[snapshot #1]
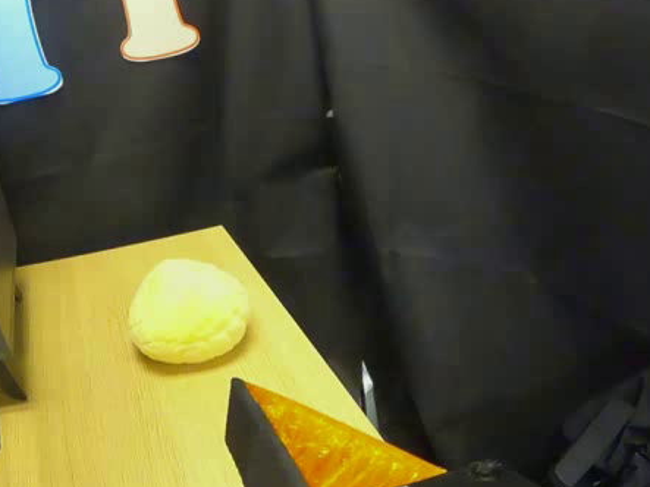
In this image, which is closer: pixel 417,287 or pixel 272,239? Pixel 417,287.
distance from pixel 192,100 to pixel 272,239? 38.5 cm.
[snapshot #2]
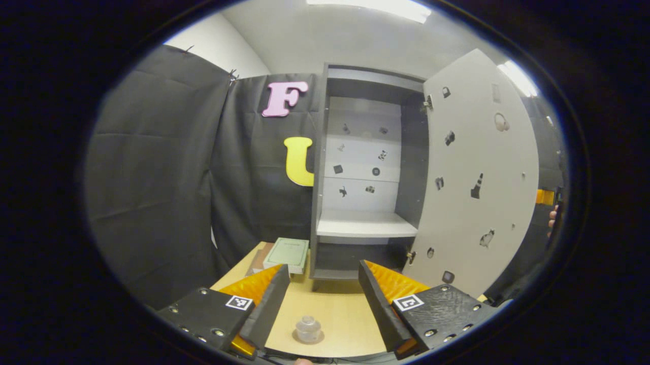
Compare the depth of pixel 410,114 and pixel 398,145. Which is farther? Pixel 398,145.
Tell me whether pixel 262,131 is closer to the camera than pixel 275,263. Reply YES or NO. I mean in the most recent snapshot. NO.
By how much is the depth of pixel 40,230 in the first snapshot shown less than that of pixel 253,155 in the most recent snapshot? 13.7 cm.
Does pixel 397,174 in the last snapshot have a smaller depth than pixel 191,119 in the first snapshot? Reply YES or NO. YES.
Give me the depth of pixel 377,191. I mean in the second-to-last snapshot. 87.3 cm.
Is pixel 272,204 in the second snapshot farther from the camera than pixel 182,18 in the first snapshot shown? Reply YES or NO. YES.
